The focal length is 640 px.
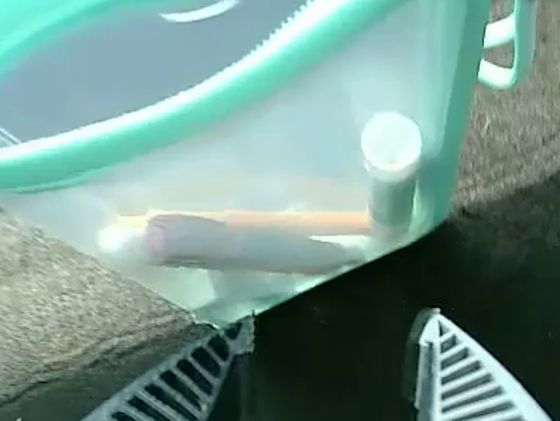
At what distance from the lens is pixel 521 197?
29.3cm

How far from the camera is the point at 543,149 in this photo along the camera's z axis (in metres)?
0.298

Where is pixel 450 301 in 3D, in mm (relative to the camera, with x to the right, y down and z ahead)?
(76, 41, 285)

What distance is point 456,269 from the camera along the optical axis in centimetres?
28.8

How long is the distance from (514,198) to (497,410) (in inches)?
8.53

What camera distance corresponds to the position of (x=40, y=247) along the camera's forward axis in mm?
322

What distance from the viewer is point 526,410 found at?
3.63 inches

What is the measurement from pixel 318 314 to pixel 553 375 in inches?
4.12

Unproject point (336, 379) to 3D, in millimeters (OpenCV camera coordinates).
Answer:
(25, 75, 282)

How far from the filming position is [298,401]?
282 millimetres

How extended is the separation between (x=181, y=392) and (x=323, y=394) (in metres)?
0.177

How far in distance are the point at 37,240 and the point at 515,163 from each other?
9.24 inches

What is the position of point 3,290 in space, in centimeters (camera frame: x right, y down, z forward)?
(-13.6, 3.9, 32.0)

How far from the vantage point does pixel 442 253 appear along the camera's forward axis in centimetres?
29.0

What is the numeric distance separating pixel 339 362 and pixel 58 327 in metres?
0.137

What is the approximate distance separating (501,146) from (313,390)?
0.144 m

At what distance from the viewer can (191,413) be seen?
0.109m

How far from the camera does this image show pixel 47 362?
31.1 cm
